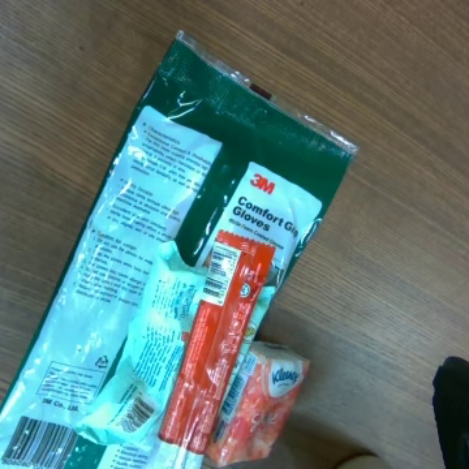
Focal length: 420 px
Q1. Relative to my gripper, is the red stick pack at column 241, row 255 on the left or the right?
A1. right

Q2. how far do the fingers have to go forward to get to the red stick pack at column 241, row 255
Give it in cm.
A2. 13.1

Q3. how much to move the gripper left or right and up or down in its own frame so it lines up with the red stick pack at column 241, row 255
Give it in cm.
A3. 1.5 right; 3.9 down

